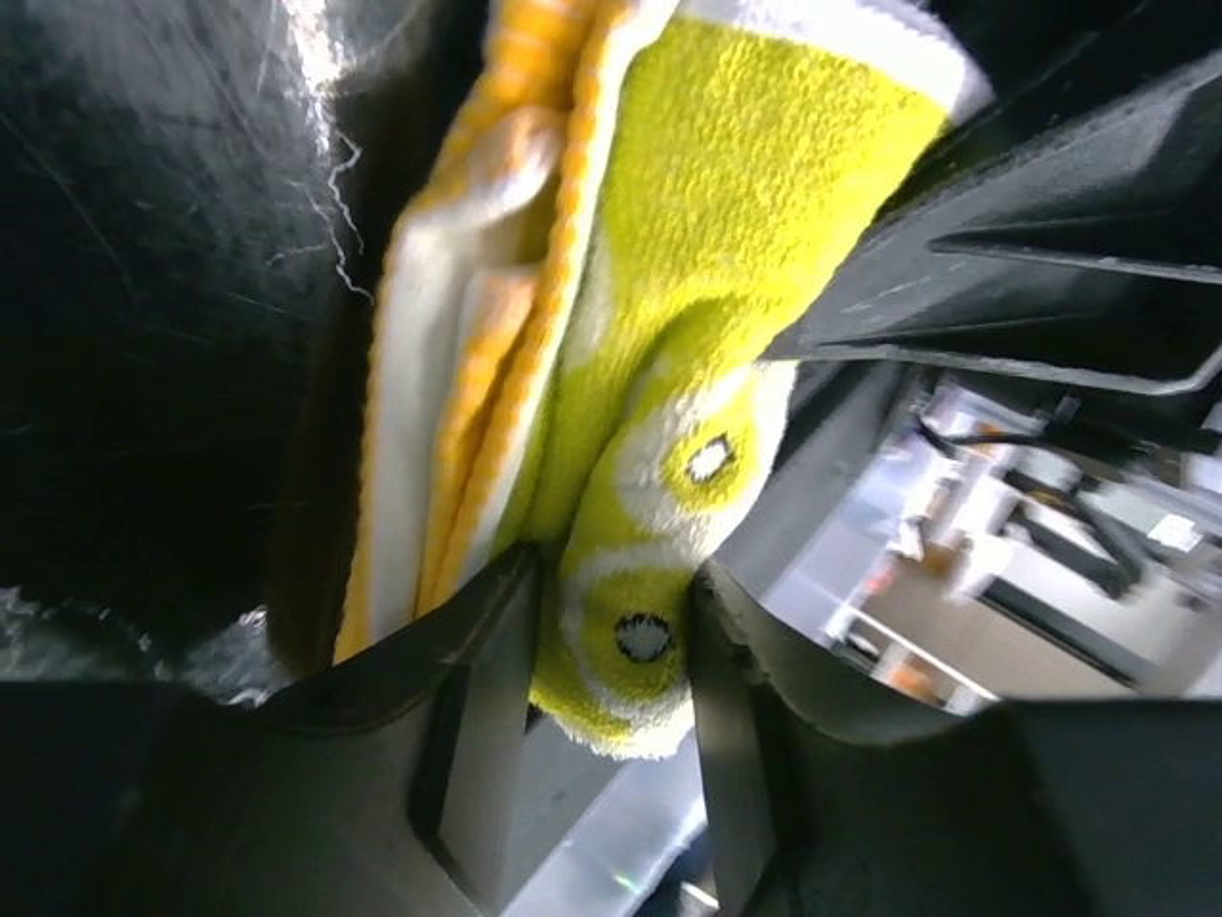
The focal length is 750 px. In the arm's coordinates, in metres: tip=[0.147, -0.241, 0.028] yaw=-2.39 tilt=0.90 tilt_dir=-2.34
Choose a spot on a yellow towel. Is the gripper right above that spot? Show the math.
Yellow towel: at (650, 440)
Where the gripper would land: (524, 507)
Gap right in the picture ≈ -0.002 m
Gap up in the picture ≈ 0.043 m
Picture right, in the arm's axes = (cos(yaw), sin(yaw)) = (cos(-2.39), sin(-2.39)) = (-0.731, -0.683)
Picture up, in the arm's axes = (-sin(yaw), cos(yaw)) = (0.683, -0.731)
Move = gap right × picture right + gap up × picture up = -0.002 × (-0.731, -0.683) + 0.043 × (0.683, -0.731) = (0.031, -0.030) m
Goal = tip + move = (0.147, -0.241) + (0.031, -0.030) = (0.178, -0.271) m
Distance to move = √(0.031² + (-0.030)²) = 0.043 m
Lined up (within 0.02 m)? 0.043 ≥ 0.02, so no
